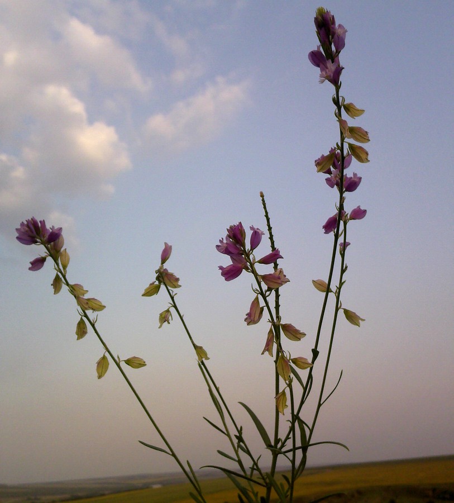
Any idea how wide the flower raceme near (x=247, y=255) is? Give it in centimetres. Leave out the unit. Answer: 3.2
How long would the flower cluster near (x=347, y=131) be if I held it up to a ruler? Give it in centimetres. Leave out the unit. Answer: 10.0
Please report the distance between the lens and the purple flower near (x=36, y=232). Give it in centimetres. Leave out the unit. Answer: 32.8
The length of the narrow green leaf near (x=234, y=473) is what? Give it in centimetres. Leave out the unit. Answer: 3.0
